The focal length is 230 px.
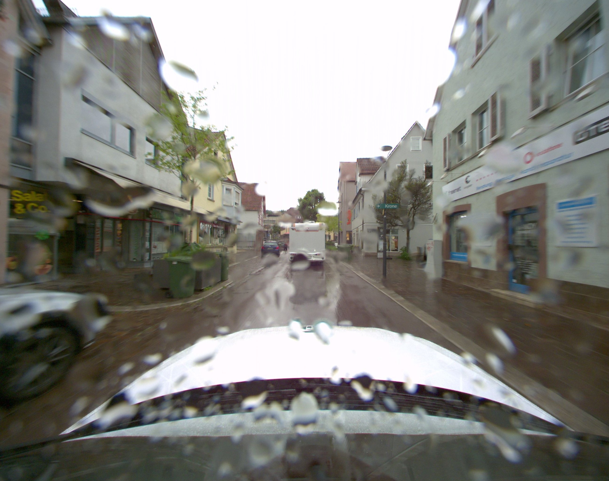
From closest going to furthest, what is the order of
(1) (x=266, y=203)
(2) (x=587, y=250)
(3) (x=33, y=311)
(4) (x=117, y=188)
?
(3) (x=33, y=311), (2) (x=587, y=250), (4) (x=117, y=188), (1) (x=266, y=203)

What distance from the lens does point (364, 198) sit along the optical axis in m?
22.0

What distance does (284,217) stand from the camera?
78849 millimetres

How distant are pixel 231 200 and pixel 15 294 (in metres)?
18.6

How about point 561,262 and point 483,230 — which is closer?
point 561,262

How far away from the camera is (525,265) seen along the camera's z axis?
5490mm

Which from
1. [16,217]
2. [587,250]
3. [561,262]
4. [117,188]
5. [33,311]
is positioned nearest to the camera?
[33,311]

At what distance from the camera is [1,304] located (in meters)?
2.07

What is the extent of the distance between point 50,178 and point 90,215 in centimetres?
229

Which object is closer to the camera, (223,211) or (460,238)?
(460,238)

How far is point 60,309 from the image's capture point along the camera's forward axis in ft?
8.15

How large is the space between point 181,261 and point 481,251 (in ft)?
28.0

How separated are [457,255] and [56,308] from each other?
398 inches

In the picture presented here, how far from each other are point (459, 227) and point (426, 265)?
203cm

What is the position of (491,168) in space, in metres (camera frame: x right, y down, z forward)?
(5.11, -1.94, 6.38)

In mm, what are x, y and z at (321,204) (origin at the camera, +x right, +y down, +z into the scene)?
(2130, -5580, 37422)

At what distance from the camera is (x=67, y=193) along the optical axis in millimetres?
8569

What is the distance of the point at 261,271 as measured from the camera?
453 inches

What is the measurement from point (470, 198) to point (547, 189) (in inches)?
104

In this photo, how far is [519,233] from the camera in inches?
224

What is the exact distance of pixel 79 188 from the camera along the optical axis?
778cm

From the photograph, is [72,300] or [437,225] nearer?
[72,300]

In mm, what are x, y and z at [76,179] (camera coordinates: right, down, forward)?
(-7359, -1879, 7216)
